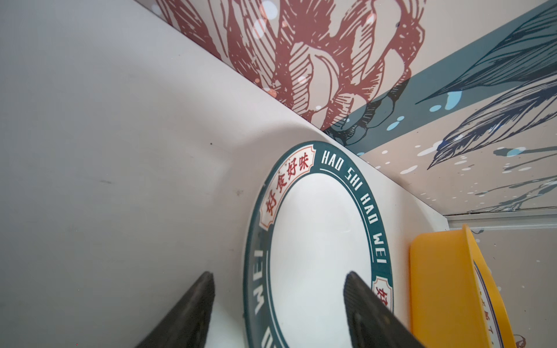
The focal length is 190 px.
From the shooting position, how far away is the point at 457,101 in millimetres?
196

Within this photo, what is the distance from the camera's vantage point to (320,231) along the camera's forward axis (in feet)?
0.516

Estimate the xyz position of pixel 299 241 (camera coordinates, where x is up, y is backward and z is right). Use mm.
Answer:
(-48, -139, 16)

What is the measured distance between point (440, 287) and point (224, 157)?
0.292m

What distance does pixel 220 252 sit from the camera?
104mm

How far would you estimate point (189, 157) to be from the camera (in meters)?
0.105

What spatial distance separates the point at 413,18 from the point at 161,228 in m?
0.191

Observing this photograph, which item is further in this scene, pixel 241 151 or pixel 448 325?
pixel 448 325

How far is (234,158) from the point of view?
125 mm

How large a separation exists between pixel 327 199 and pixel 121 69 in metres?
0.159

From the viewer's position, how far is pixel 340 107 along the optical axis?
20.3 centimetres

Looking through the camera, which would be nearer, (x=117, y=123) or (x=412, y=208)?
(x=117, y=123)

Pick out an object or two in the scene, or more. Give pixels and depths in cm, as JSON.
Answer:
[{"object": "white countertop", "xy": [105, 135], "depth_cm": 8.3}, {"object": "single plate", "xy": [316, 229], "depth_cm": 15.5}, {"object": "yellow plastic bin", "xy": [437, 286], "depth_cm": 23.8}]

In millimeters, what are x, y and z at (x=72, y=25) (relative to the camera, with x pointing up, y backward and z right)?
(56, -82, -86)

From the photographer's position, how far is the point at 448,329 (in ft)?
0.692

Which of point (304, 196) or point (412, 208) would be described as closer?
point (304, 196)

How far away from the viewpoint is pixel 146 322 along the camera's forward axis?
7.8cm

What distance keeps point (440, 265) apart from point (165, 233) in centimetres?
31.4
